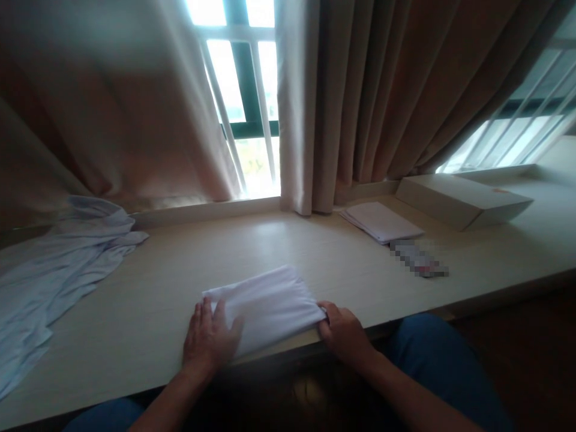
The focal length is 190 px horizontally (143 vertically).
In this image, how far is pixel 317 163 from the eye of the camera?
619 mm

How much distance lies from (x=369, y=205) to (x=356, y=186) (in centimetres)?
12.0

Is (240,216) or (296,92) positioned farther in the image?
(240,216)

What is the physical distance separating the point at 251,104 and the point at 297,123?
22.5cm

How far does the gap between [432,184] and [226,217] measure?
0.862 metres

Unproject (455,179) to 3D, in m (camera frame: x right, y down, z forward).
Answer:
(0.735, -0.214, 0.819)

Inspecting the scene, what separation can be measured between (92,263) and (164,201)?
1.159ft

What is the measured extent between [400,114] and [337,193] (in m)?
0.421

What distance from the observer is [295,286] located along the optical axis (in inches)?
17.48

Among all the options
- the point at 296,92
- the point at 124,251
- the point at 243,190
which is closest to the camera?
the point at 296,92

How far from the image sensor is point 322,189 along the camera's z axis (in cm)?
68.0

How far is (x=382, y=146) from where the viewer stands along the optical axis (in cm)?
76.2

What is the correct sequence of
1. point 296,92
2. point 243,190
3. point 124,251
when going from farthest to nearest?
1. point 243,190
2. point 124,251
3. point 296,92

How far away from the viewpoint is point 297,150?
0.604 m

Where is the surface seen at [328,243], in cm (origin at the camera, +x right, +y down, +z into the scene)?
(13.8, 12.6, 64.8)

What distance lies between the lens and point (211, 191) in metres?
0.738

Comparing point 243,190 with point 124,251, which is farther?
point 243,190

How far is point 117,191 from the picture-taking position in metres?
0.680

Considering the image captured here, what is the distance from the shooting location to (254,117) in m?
0.677

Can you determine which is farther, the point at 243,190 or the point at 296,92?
the point at 243,190

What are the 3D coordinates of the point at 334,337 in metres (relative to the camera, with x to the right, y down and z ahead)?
(0.081, 0.284, 0.330)

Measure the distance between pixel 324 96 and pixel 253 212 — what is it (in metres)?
0.546

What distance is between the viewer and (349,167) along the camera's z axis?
0.685 m
